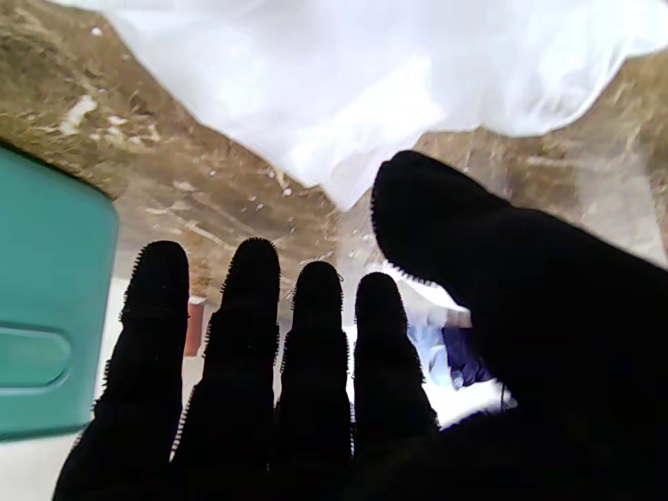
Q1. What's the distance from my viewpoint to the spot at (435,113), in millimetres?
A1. Somewhere near 163 mm.

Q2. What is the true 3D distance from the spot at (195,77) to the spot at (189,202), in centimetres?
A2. Just about 12.8 cm.

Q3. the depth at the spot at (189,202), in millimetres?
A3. Approximately 257 mm.

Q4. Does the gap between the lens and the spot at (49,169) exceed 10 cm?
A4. Yes

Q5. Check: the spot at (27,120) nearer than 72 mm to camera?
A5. No

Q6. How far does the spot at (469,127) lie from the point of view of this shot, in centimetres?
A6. I'd estimate 17.3 cm.

